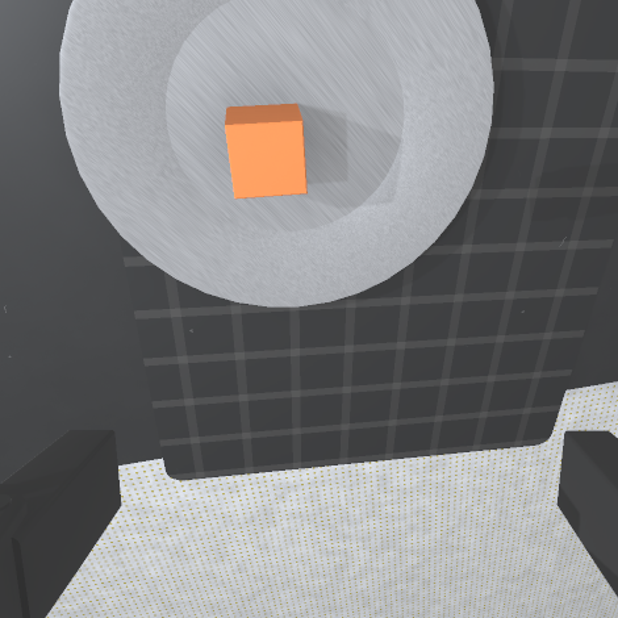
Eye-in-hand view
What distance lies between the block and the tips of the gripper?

22.5 cm

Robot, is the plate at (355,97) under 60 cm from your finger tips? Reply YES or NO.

YES

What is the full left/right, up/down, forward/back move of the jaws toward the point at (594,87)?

right: 16.3 cm, up: 11.3 cm, forward: 27.5 cm

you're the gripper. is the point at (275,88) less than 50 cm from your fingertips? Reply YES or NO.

YES

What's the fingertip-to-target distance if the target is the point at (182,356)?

32.9 cm

